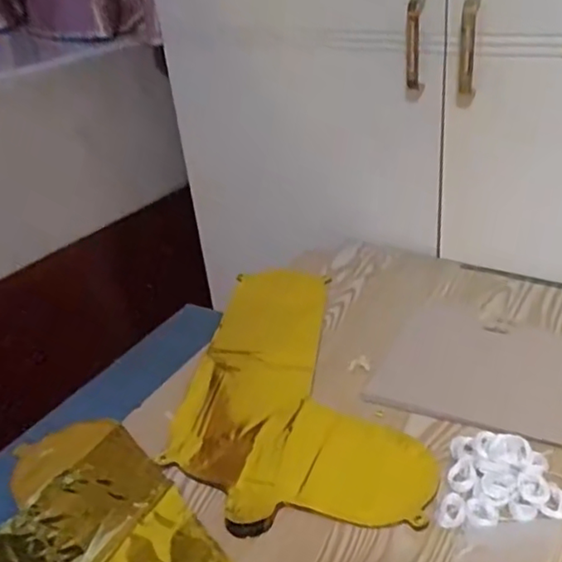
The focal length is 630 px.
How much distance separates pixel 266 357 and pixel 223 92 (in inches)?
24.40

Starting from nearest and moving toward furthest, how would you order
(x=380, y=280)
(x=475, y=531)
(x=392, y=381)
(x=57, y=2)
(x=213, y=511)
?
(x=475, y=531), (x=213, y=511), (x=392, y=381), (x=380, y=280), (x=57, y=2)

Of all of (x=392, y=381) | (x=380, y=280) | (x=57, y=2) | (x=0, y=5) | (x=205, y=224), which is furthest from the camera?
(x=0, y=5)

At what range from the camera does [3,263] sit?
121.7 cm

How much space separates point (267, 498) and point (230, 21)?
851 millimetres

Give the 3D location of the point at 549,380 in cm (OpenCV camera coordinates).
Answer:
(26.9, 9.9, 61.3)

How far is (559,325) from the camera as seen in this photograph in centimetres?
69.3

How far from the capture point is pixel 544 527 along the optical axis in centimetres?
46.2

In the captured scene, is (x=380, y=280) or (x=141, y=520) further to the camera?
(x=380, y=280)

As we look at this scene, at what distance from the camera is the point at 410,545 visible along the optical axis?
1.523 feet

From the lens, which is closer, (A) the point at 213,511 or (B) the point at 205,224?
(A) the point at 213,511

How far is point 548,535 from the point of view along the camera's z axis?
45.7 cm

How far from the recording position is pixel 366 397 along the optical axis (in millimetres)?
612

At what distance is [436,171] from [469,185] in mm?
48

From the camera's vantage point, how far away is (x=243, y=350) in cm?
69.8

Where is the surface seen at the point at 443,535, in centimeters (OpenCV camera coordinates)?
(12.5, 19.5, 46.5)

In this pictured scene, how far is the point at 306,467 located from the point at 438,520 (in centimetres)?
12.4

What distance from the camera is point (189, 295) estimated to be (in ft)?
3.962

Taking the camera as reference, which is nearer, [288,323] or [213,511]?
[213,511]

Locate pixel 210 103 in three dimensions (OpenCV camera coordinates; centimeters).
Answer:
(-12.1, -30.9, 112.7)

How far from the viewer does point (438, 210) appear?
83.0 cm

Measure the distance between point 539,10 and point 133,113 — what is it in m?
0.772

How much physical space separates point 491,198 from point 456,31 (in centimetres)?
20.0
